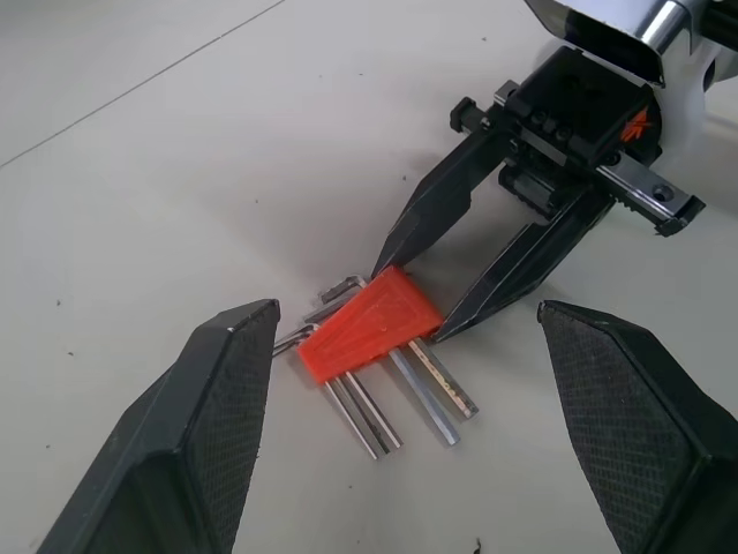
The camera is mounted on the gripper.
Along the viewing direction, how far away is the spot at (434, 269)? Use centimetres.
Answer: 17.9 centimetres
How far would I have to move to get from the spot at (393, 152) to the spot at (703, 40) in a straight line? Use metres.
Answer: 0.123 metres
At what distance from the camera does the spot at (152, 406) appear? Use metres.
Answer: 0.063 metres
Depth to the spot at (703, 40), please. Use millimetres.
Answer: 116 millimetres
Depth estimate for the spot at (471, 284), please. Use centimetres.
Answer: 17.6 centimetres
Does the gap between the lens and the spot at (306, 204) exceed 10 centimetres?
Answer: yes
